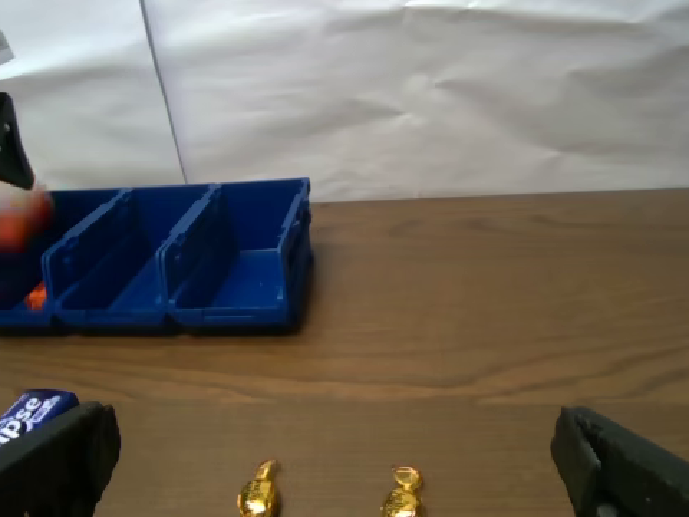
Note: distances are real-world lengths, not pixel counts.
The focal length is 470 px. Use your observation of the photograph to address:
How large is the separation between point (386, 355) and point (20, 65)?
1.845 feet

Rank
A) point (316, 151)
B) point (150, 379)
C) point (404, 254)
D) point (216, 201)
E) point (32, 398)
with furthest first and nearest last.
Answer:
point (316, 151), point (404, 254), point (216, 201), point (150, 379), point (32, 398)

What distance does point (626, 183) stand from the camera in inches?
22.44

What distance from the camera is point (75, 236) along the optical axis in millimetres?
402

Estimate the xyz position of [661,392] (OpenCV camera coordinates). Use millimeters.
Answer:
(208, 88, 307)

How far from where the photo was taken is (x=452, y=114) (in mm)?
546

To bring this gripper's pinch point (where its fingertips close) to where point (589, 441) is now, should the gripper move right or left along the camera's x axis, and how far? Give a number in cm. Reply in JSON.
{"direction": "right", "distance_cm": 4.7}

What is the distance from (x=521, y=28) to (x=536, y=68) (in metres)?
0.045

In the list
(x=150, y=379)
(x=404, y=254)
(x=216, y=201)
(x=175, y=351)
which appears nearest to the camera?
(x=150, y=379)

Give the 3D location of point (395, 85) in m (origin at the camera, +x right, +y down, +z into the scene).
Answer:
(0.058, -0.197, 0.536)

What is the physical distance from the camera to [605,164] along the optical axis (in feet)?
1.840

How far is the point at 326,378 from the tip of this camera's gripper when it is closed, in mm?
251

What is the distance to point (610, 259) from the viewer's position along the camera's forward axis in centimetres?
45.1

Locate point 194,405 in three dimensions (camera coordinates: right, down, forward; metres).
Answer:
(-0.106, 0.104, 0.330)

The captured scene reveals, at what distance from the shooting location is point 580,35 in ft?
1.625

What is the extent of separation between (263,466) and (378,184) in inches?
15.63

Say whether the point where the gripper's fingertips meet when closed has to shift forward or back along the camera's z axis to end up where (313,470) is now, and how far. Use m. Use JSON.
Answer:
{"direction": "forward", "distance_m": 0.179}

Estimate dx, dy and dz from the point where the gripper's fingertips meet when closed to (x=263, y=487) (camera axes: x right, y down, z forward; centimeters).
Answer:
(-4.4, 9.5, 15.8)

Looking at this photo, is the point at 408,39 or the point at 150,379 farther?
the point at 408,39

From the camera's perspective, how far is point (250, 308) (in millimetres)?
364

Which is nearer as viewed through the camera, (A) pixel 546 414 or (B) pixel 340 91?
(A) pixel 546 414

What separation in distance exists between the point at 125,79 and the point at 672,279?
61.5cm

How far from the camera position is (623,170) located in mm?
562

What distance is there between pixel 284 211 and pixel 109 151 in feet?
0.934

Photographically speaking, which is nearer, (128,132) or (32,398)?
(32,398)

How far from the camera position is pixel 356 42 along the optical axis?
51.8cm

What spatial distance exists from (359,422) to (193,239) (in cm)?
21.6
